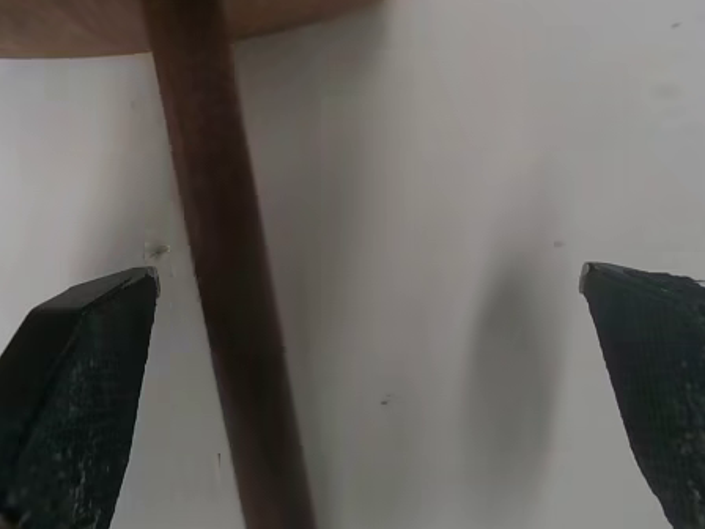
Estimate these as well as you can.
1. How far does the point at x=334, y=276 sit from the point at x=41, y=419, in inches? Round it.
3 in
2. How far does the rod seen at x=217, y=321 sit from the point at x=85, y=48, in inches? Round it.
2 in
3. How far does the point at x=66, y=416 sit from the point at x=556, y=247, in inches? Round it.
4 in
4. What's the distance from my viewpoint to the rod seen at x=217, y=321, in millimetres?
90 mm
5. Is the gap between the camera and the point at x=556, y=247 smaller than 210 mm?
Yes
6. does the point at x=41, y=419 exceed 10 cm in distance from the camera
No
